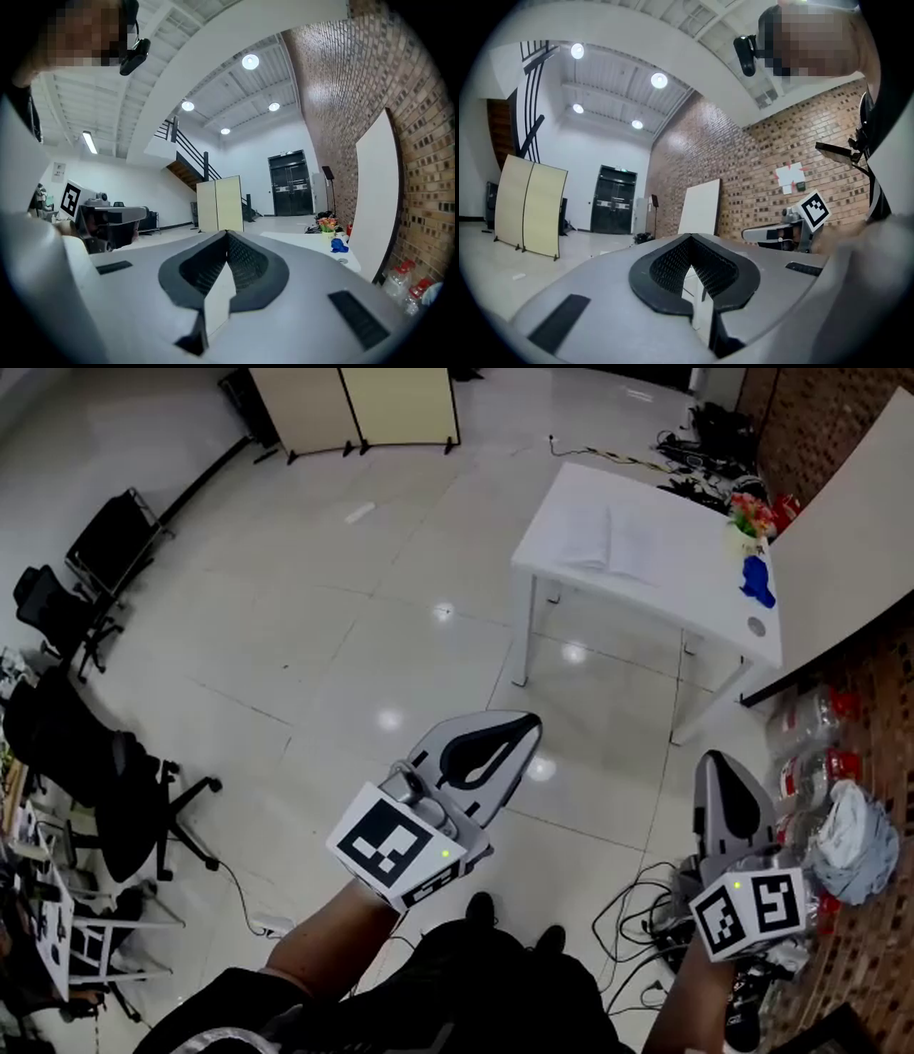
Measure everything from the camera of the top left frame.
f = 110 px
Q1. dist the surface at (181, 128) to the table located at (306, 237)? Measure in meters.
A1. roughly 6.151 m

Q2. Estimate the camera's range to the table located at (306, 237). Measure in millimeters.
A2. roughly 781 mm

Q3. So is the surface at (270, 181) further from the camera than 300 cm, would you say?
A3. yes

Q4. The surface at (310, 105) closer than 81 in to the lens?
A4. no

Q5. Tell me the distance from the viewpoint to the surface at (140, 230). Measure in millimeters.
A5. roughly 2697 mm

